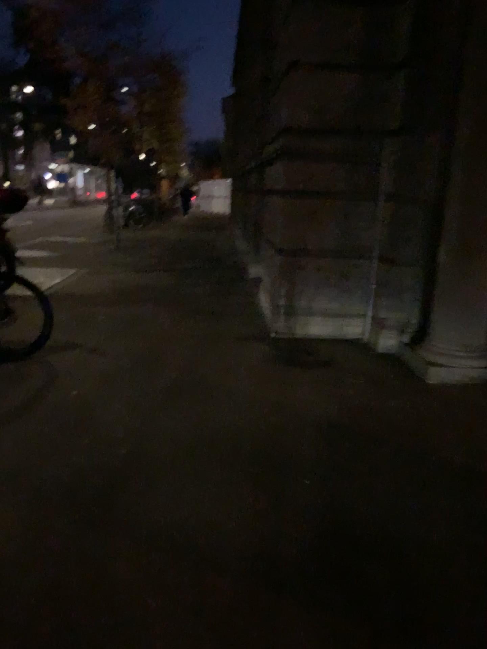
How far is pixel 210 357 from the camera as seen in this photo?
4.23m

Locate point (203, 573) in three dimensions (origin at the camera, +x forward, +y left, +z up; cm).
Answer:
(190, 14, -89)

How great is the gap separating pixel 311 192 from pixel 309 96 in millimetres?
794

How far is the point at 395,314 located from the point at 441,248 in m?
0.81

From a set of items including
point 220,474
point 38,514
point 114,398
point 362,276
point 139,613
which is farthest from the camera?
point 362,276

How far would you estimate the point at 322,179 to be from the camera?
15.6 ft

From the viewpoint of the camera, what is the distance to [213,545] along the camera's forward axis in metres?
2.05

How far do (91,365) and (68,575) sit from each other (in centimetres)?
218

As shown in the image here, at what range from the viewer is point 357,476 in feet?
8.46

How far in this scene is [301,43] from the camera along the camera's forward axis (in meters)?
4.50

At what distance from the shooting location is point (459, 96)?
3727 mm

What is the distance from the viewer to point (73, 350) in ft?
13.9

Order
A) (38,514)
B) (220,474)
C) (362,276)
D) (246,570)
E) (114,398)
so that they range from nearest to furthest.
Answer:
(246,570) → (38,514) → (220,474) → (114,398) → (362,276)

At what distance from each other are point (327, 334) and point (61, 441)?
2.78 metres

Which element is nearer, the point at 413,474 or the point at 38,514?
the point at 38,514

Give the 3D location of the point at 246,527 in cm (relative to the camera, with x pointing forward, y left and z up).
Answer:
(217, -1, -84)

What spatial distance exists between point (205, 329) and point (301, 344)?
908 millimetres

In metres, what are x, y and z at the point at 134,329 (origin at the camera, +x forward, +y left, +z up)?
(4.86, 0.97, -0.11)

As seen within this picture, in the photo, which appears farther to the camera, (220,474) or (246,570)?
(220,474)

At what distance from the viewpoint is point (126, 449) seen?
2.74 metres

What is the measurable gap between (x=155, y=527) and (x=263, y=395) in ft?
5.01

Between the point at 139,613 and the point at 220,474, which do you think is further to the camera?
the point at 220,474

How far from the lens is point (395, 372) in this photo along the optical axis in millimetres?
4070
